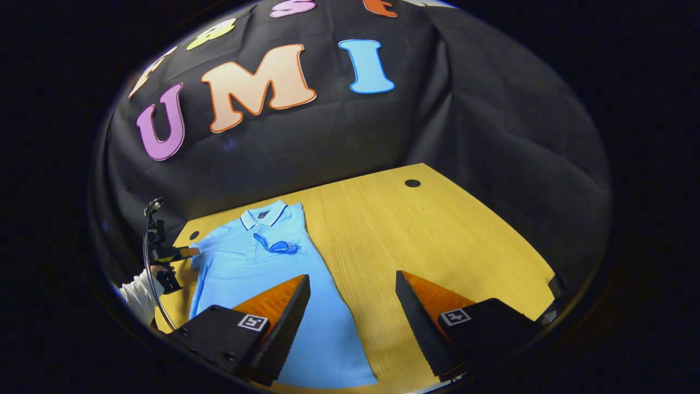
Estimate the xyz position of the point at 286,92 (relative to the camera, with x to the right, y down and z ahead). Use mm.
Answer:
(-196, -379, 415)

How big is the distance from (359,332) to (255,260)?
291mm

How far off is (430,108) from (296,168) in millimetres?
614

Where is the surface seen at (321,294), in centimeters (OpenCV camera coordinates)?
(-5.3, 18.9, 27.3)

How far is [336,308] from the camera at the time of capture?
0.803 feet

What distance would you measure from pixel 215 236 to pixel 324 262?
40.4 cm

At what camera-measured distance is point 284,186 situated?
602 mm

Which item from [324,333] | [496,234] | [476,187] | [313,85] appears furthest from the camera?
[476,187]

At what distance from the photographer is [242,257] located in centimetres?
35.5

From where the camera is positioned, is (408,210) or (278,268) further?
(408,210)

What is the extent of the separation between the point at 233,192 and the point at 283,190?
0.644ft

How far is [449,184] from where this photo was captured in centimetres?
51.2

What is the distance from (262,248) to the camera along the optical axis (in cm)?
38.0

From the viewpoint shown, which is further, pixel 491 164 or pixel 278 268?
pixel 491 164

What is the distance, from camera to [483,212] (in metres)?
0.37

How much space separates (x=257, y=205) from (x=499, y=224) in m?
0.77

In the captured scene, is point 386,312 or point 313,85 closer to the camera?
point 386,312

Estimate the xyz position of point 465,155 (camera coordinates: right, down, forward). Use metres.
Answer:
(0.549, -0.248, 0.682)

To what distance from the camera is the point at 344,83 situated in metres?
0.45

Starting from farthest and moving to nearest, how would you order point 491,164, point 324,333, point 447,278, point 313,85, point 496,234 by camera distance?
point 491,164 → point 313,85 → point 496,234 → point 447,278 → point 324,333

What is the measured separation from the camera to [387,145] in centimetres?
63.8

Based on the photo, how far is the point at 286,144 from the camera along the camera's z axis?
0.52 meters

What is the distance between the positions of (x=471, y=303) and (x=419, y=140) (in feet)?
2.40
